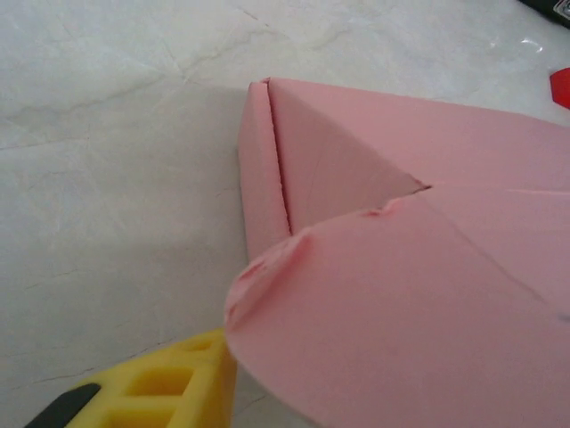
Query: What depth does the camera see point (300, 69) at? In cm, please.
Result: I'd estimate 20.4cm.
Query: ok so point (208, 326) and point (56, 15), which one is further away from the camera in this shot
Result: That's point (56, 15).
Query: Quick one: depth of point (21, 188)? In cm, please.
Result: The camera is 13.2cm from point (21, 188).
Query: I want to know how far point (168, 314) is from the camera. In cm, please.
Result: About 13.0cm.
Query: how far away is point (232, 220) from the camera in this shot
In cm, please.
Result: 15.2cm or so.
Query: Taking depth into account, what's the distance between point (56, 15) and point (21, 188)? In cm, please.
Result: Somewhere around 9.5cm.
Query: Point (32, 133): less than 19cm from camera? True or false?
Result: True
